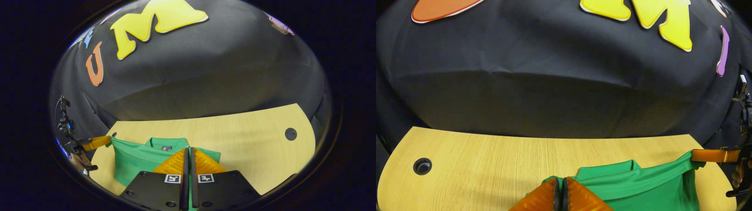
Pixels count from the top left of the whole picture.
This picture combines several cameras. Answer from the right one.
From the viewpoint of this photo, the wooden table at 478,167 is 21.2 cm away.
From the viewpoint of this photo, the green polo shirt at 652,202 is 18.7 cm away.
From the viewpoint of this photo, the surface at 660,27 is 24.2 cm away.
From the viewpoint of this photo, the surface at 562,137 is 35.0 cm away.
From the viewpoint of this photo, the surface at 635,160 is 30.1 cm away.
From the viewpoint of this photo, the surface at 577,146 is 32.7 cm away.
